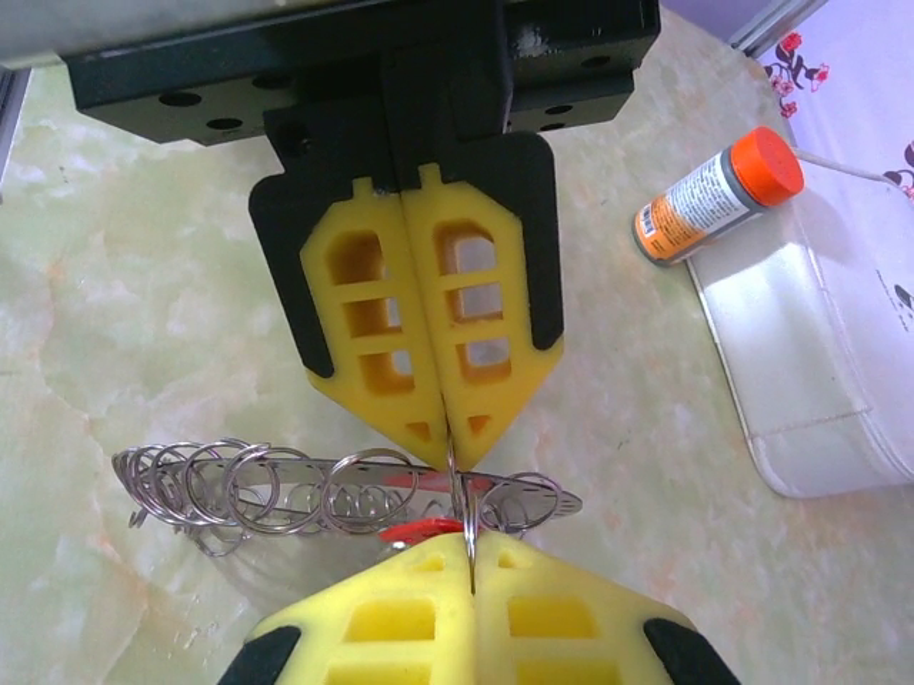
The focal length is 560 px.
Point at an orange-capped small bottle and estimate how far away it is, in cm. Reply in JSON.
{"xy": [747, 179], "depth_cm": 35.8}
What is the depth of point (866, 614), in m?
0.418
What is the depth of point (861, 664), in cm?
39.5
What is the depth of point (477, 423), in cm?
11.6
